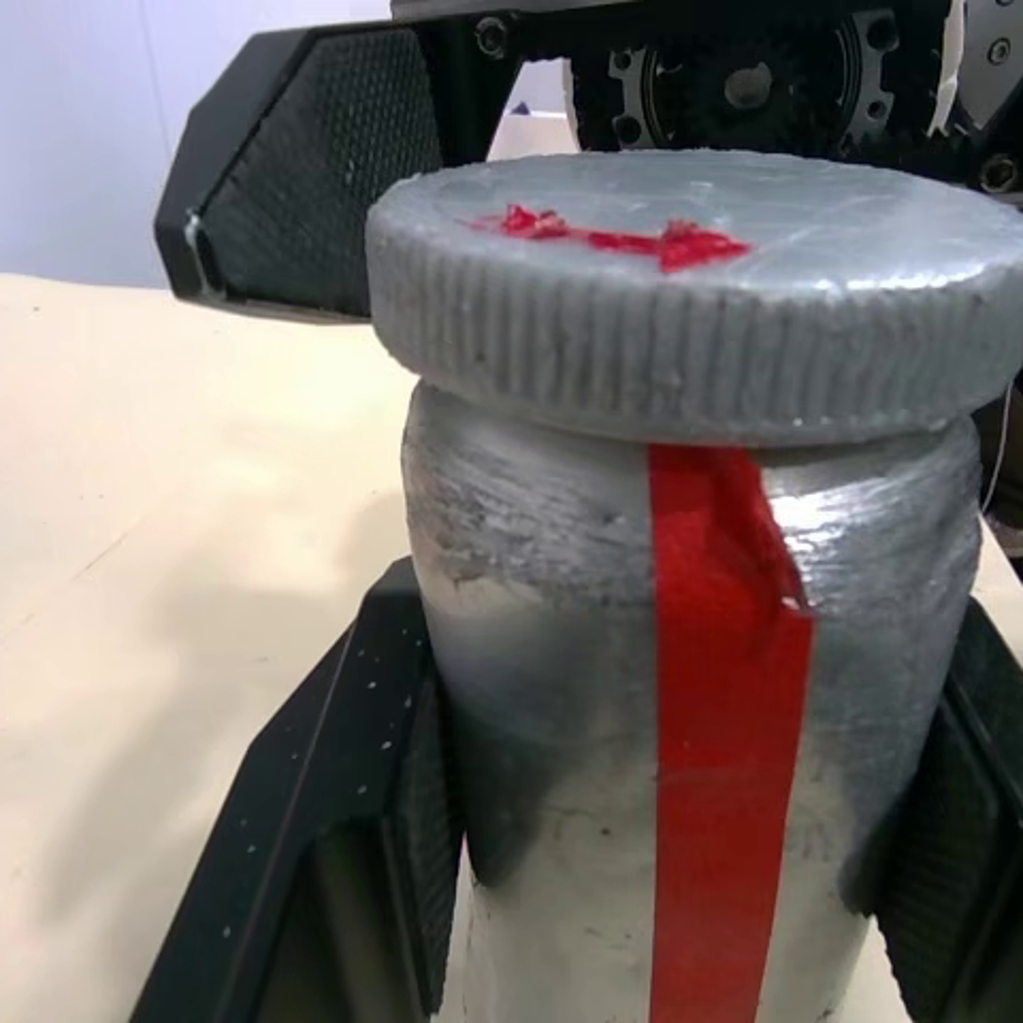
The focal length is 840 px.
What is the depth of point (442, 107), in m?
0.103
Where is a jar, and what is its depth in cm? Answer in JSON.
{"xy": [695, 725], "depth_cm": 5.8}
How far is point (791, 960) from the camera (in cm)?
7.0
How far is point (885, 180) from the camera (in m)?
0.072
